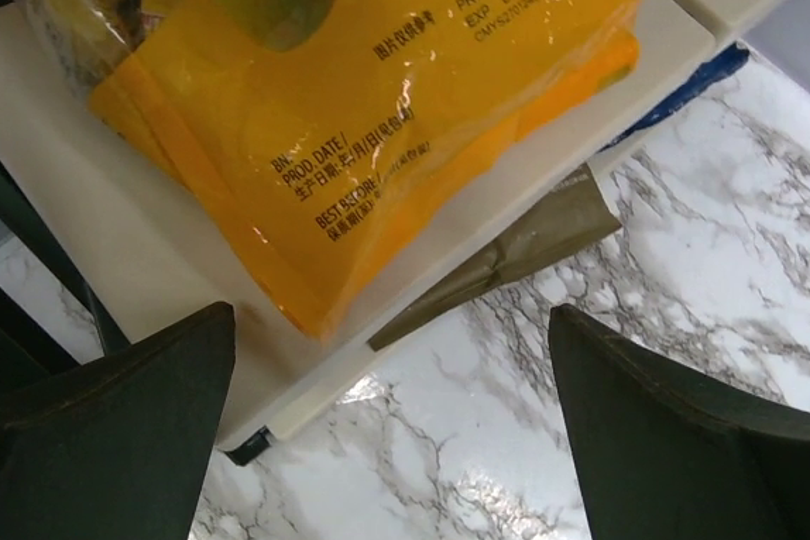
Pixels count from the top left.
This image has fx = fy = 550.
side offset from the jaws to the yellow pouch at <477, 17> (m): 0.021 to the right
fingertip advance needed to reach the yellow pouch at <477, 17> (m): 0.042
